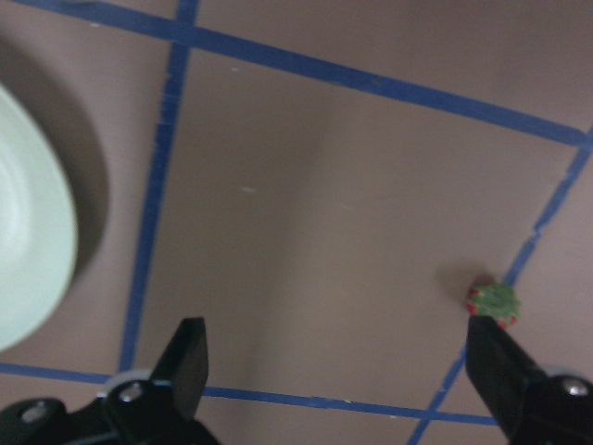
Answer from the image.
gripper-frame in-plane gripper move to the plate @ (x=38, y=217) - 0.155 m left, then 0.025 m up
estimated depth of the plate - 0.231 m
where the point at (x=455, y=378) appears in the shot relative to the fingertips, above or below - below
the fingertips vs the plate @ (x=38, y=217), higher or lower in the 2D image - lower
